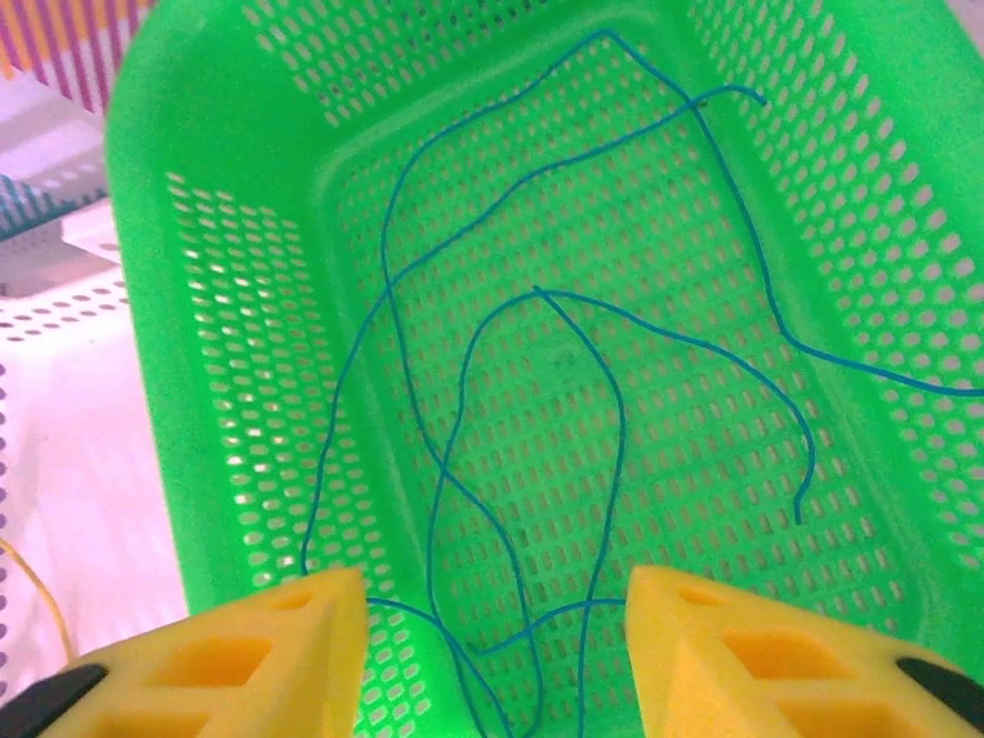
the green basket at (232, 400) L-R distance from jaws: Left: 10 cm.
end effector to the green basket at (232, 400) axial: 13 cm.
